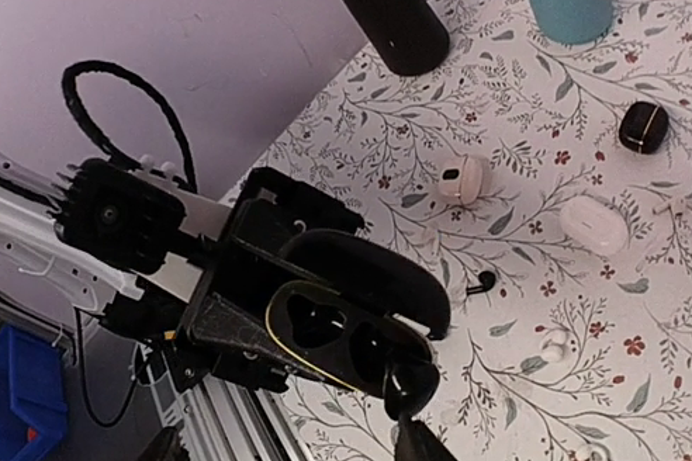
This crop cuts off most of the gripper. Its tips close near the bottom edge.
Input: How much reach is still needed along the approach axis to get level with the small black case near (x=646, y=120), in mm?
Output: 280 mm
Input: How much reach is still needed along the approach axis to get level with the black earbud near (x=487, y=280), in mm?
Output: 268 mm
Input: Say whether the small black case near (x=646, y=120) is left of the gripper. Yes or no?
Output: no
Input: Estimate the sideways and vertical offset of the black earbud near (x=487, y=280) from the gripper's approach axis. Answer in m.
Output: right: 0.181 m / down: 0.146 m
